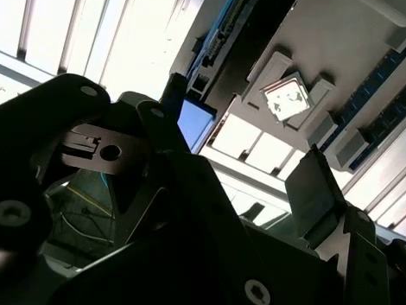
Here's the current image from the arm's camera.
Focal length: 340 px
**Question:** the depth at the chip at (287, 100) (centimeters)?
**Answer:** 30.5

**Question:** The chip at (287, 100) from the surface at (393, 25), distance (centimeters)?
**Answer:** 10.5

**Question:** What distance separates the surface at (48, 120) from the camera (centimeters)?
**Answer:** 8.5

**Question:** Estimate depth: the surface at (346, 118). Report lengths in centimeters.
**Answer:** 29.9

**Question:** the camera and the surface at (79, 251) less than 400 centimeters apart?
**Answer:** Yes

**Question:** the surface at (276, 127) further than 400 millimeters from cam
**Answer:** No

